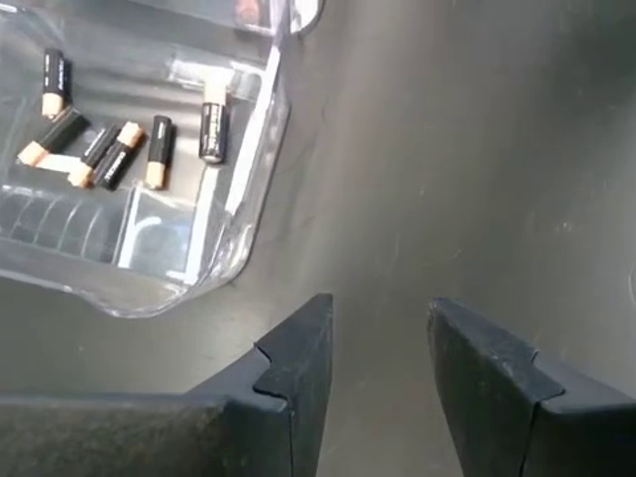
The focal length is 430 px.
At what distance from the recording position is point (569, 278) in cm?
26.5

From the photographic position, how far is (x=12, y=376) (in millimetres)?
268

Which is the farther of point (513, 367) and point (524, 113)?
point (524, 113)

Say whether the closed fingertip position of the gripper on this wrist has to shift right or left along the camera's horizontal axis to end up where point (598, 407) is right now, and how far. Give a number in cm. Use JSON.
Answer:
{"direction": "right", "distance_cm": 1.8}

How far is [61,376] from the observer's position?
26.7 cm

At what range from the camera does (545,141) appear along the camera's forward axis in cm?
27.6

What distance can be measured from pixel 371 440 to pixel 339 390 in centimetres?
3.6

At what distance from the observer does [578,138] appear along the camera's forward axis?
10.84 inches

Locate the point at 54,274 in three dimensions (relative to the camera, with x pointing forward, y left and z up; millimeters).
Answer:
(274, 163, -23)

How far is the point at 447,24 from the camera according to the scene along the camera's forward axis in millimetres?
287

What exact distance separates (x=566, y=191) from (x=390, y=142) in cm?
12.0

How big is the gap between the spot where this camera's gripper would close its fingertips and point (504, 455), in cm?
4.8

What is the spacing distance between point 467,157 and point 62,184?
25.9 cm

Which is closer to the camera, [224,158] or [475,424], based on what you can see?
[475,424]

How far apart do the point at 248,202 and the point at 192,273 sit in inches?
2.21

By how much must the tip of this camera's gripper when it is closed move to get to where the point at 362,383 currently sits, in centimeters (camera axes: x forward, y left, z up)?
(15.3, -1.1, -6.9)

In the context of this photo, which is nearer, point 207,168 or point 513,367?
point 513,367

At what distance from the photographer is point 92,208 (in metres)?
0.276

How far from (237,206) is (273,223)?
2.5 cm

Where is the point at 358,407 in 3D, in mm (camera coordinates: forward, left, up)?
(260, -25, -103)

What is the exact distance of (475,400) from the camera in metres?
0.075

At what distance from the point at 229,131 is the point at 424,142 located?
126mm

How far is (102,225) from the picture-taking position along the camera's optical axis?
0.903 ft

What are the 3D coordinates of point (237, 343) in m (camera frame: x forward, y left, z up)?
(0.267, 0.049, -0.065)

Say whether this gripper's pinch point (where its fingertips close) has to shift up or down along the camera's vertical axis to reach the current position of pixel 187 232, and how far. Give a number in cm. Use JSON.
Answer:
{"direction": "up", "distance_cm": 2.4}
